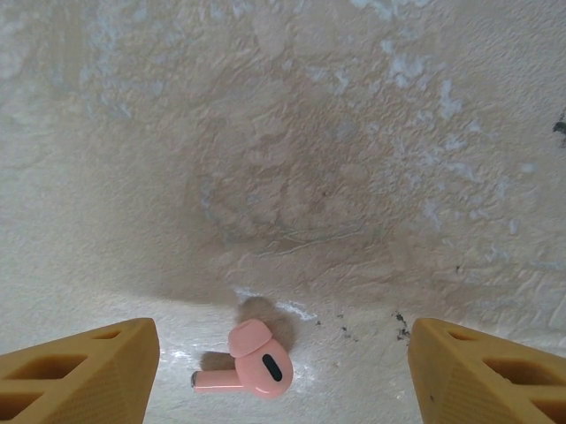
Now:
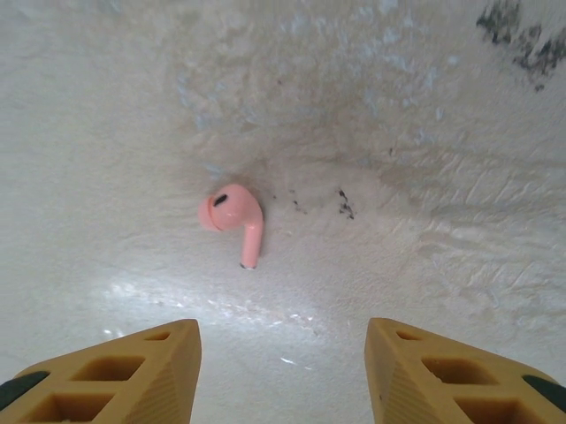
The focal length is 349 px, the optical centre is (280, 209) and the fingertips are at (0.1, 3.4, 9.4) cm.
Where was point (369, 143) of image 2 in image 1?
[431, 260]
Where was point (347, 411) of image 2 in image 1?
out of view
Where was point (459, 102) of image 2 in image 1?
[536, 214]
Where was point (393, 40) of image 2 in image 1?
[458, 147]
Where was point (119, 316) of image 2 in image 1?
out of view
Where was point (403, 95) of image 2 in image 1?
[471, 207]
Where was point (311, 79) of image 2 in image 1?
[362, 191]
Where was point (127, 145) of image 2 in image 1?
[138, 265]
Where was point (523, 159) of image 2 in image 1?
out of view
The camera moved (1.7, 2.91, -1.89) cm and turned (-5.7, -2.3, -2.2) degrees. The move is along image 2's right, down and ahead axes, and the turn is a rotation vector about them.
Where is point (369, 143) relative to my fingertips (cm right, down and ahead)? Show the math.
In image 1: (431, 260)
Lens distortion: small
With the camera's turn undone = (431, 260) rotated by (5.7, 2.3, 2.2) degrees = (445, 232)
Parallax in y = 232 - 143 = 89 px
Pixels from centre = 232 - 209 = 23 px
Depth = (focal length * move down - pixels from centre * move ahead) / parallax = (349 * 2.91 - 23 * (-1.89)) / 89 = (1015.59 - (-43.47)) / 89 = 1059.06 / 89 = 11.9 cm
Right of the camera = (x - centre x) * depth / focal length = (369 - 280) * 11.9 / 349 = 3.0 cm
Down from the camera = (y - centre y) * depth / focal length = (143 - 209) * 11.9 / 349 = -2.3 cm
Offset = (right, down, depth) - fingertips = (3.0, -2.3, 11.9) - (0.1, 3.4, 9.4) = (2.9, -5.7, 2.5) cm
If I closed now, would that point be between the fingertips? no
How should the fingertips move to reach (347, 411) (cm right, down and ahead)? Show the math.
In image 1: out of view, so can't triangulate
Depth ~ 14.9 cm
Right of the camera = (x - centre x) * depth / focal length = (347 - 280) * 14.9 / 349 = 2.9 cm
Down from the camera = (y - centre y) * depth / focal length = (411 - 209) * 14.9 / 349 = 8.6 cm
Offset = (right, down, depth) - fingertips = (2.9, 8.6, 14.9) - (0.1, 3.4, 9.4) = (2.8, 5.2, 5.5) cm
If I closed now, would that point be between the fingertips? no
